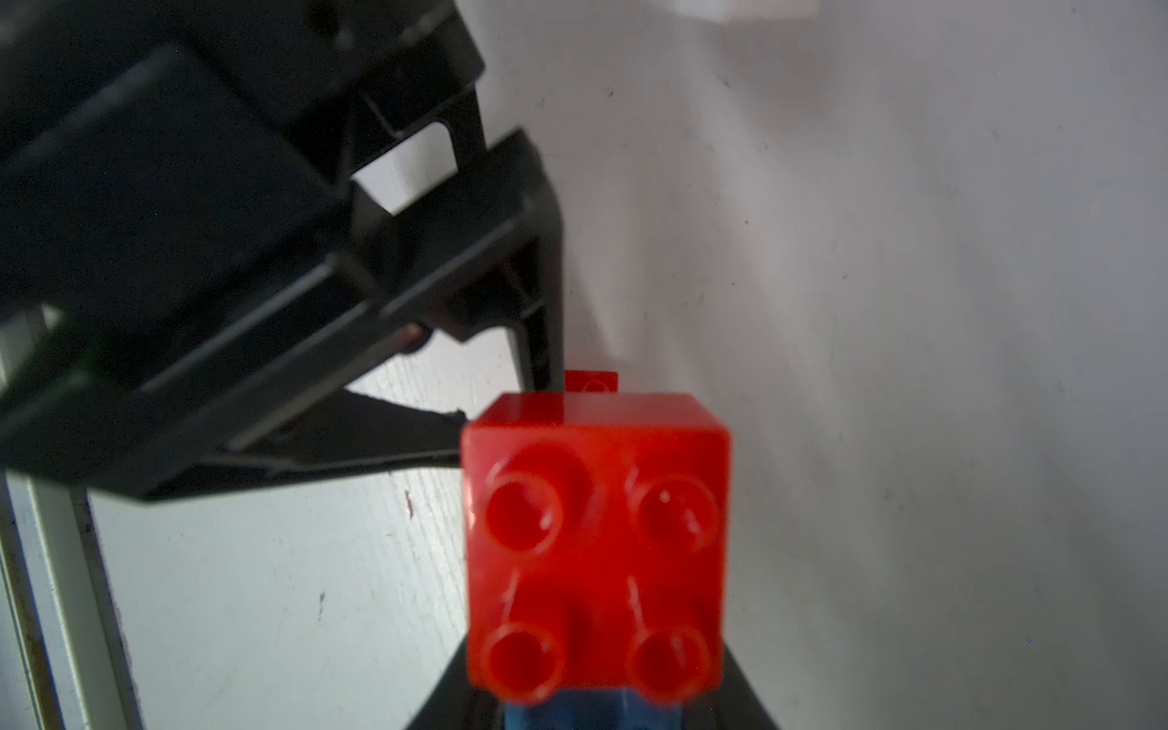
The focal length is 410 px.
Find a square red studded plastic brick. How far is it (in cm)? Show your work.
Position in the image: (594, 475)
Edge pixels: (467, 548), (725, 547)
Apparent size = sqrt((725 - 467)**2 + (548 - 547)**2) = 258 px
Physical size ~ 3.6 cm
Depth = focal length * physical size / apparent size = 410 * 3.6 / 258 = 5.7 cm
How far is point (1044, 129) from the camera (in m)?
0.163
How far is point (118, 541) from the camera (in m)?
0.158
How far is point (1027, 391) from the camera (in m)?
0.156
